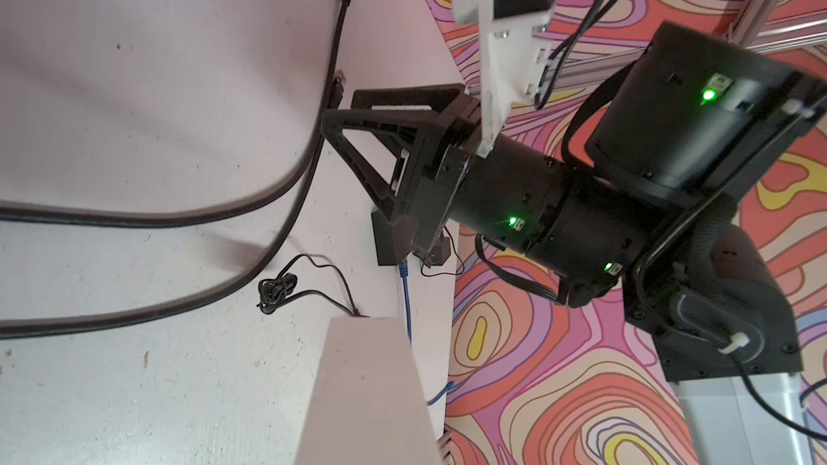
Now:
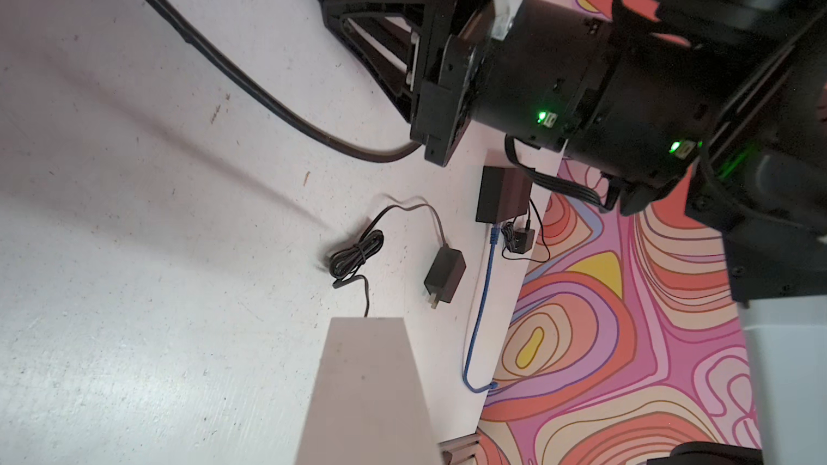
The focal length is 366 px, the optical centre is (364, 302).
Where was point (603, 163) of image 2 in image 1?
moved
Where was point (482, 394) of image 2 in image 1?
[441, 398]
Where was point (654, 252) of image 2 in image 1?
hidden
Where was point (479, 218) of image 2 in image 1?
[381, 261]
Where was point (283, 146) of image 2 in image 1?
[102, 350]
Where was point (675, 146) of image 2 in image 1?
moved
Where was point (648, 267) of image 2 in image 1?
hidden
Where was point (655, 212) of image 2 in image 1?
hidden
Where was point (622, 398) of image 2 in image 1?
[567, 368]
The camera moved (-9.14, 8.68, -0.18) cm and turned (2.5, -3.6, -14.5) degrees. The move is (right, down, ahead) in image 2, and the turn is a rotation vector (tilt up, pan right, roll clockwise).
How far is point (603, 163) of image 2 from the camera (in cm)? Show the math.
Same point in image 1: it moved, so can't triangulate
Depth ≈ 18.9 cm
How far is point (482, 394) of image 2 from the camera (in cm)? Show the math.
Same point in image 1: (441, 398)
Lens distortion: small
Without the rotation = (441, 398) rotated by (-2.5, 3.6, 14.5) degrees = (437, 436)
Shift in x = 437 − 482 = -45 px
Pixels from centre = 437 − 364 = 73 px
Depth = (focal length × move right − pixels from centre × move ahead) / shift = (366 × (-9.14) − 73 × (-0.18)) / (-45) = (-3345.24 − (-13.14)) / (-45) = -3332.1 / (-45) = 74.0 cm
